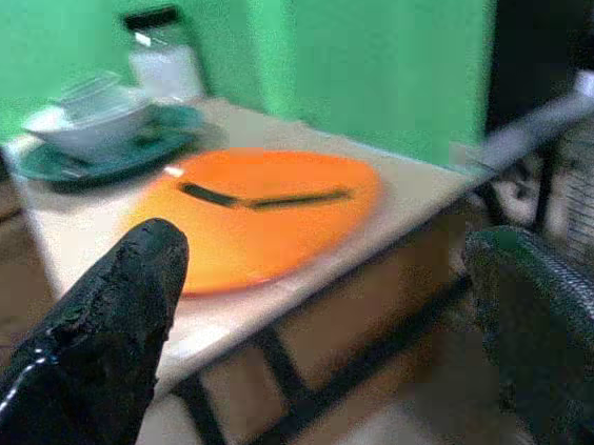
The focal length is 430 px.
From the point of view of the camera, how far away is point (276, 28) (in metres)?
0.503

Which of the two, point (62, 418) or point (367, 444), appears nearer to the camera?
point (62, 418)

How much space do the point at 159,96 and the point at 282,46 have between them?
0.266m

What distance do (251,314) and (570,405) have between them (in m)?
0.214

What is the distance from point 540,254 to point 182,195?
0.367m

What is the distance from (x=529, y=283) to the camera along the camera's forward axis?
74mm

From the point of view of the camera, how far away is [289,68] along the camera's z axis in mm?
516

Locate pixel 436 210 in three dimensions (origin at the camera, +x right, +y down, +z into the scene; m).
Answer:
(0.111, -0.009, 0.340)

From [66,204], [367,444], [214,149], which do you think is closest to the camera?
[66,204]

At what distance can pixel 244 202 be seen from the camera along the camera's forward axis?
0.383 metres

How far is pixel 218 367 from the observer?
248 millimetres

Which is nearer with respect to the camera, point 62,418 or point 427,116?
point 62,418

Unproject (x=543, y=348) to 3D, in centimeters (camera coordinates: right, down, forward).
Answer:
(4.1, 2.1, 7.1)

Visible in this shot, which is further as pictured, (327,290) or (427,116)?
(427,116)

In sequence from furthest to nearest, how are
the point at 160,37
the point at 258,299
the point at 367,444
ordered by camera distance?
the point at 367,444, the point at 160,37, the point at 258,299

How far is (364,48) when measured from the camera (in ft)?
1.328

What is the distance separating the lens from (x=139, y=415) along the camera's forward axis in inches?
2.93

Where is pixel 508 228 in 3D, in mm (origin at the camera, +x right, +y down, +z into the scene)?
(44, 1, 89)

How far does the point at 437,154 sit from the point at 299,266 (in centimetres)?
18.7

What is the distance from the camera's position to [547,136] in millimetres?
428

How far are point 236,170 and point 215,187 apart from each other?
3.3 centimetres

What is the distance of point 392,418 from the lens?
84.4 cm

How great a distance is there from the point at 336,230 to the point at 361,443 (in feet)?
2.142
